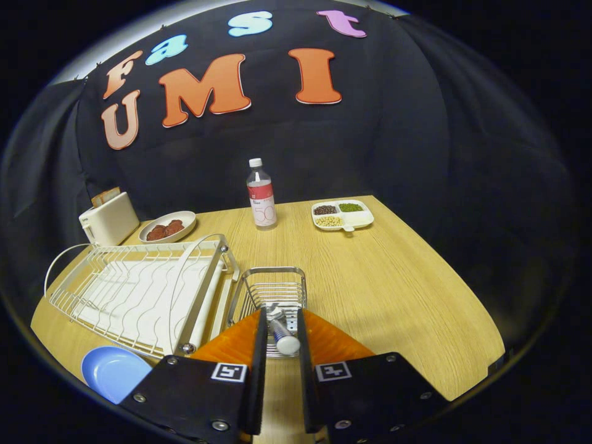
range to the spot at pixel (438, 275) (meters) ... 0.272
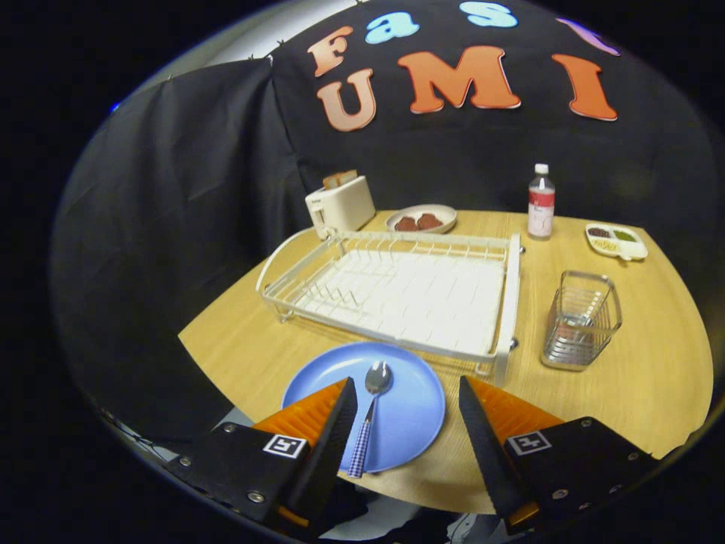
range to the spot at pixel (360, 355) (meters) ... 0.313
